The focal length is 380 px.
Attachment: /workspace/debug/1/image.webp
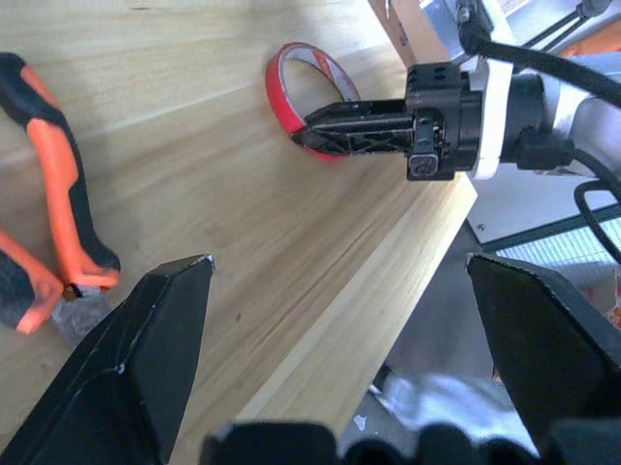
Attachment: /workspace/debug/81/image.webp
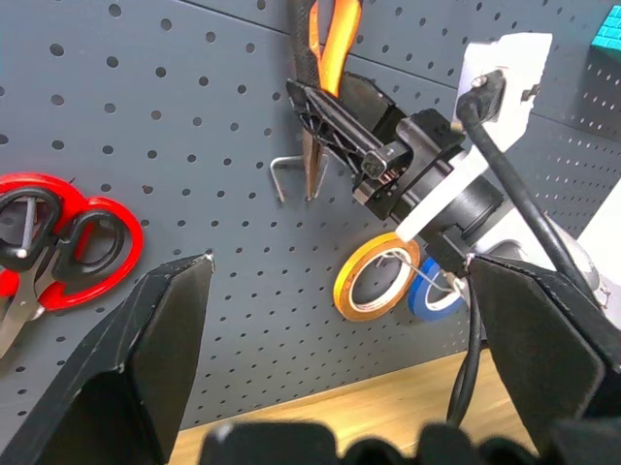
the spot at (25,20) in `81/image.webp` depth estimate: 18 centimeters
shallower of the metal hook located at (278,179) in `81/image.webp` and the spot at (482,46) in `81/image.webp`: The spot at (482,46) in `81/image.webp`
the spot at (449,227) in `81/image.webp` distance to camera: 19 centimeters
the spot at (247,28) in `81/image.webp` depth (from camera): 23 centimeters
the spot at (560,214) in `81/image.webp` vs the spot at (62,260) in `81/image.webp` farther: The spot at (560,214) in `81/image.webp`
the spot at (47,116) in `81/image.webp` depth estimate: 21 centimeters
